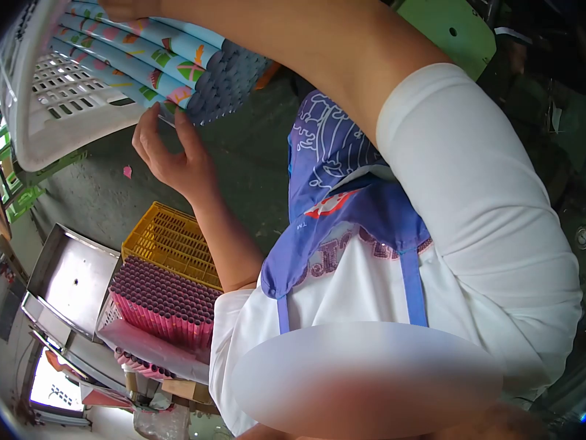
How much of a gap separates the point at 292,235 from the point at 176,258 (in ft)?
3.31

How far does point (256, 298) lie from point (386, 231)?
159 mm

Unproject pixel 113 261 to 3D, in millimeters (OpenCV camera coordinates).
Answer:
(-1820, 410, 1712)

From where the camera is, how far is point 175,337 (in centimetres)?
100.9

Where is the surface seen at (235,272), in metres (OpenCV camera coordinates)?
(-0.096, 0.089, 0.364)

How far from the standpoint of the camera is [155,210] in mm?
1203

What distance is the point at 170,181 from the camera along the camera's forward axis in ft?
0.81

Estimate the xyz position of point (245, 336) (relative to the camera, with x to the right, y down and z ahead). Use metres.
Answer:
(-0.054, 0.129, 0.224)

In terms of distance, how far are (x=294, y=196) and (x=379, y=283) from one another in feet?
1.02

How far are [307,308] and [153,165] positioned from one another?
0.23 metres

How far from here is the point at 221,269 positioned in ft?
1.21

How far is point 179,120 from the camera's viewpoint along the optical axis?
0.747ft

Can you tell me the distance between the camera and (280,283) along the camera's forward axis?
0.23 metres

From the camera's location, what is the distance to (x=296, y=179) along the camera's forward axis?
0.44 m

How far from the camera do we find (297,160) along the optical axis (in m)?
0.42

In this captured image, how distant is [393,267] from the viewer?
0.549ft
